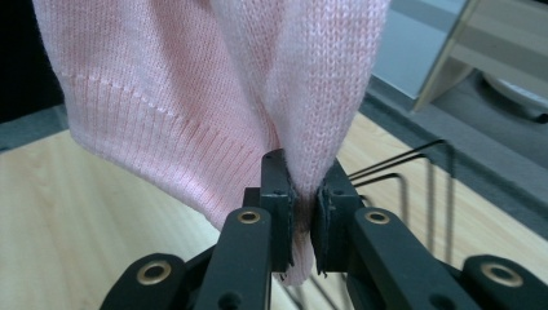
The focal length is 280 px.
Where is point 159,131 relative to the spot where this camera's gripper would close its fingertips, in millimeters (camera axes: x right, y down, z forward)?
(-72, -20, 43)

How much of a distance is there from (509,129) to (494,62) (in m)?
0.470

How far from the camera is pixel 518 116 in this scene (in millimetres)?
1438

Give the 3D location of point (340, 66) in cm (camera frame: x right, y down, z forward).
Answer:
(1.6, -2.2, 6.9)

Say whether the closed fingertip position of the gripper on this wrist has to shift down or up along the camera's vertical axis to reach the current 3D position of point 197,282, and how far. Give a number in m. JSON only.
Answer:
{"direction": "down", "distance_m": 0.022}

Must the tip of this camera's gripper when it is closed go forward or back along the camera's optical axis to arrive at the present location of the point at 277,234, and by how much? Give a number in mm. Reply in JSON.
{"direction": "back", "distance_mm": 32}

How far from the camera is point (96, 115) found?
0.483 feet

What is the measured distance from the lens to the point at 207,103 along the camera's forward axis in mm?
151

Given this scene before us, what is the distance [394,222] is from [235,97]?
0.094 metres

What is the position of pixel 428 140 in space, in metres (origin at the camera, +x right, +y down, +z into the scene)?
(0.725, -0.068, 1.308)

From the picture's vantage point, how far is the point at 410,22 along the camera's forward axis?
123.9 centimetres

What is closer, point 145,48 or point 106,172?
point 145,48

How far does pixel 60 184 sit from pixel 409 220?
1.544ft

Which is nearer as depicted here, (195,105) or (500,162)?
(195,105)

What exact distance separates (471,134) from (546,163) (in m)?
0.307

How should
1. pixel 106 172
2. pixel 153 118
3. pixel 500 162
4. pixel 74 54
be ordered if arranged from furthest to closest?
1. pixel 500 162
2. pixel 106 172
3. pixel 153 118
4. pixel 74 54

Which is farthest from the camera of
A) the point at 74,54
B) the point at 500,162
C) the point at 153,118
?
the point at 500,162

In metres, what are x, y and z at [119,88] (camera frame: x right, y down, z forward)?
(-0.078, -0.034, 0.142)

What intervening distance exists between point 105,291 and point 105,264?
0.030 meters

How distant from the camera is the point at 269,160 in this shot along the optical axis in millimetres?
102

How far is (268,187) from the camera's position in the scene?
3.25 inches

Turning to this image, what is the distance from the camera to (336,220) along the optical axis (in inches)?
3.06

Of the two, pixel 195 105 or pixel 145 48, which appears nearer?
pixel 145 48

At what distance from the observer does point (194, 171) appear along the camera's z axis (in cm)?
16.6

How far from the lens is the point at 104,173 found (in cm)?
39.5

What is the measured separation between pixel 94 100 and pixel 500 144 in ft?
5.394

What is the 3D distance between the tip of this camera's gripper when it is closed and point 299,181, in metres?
0.023
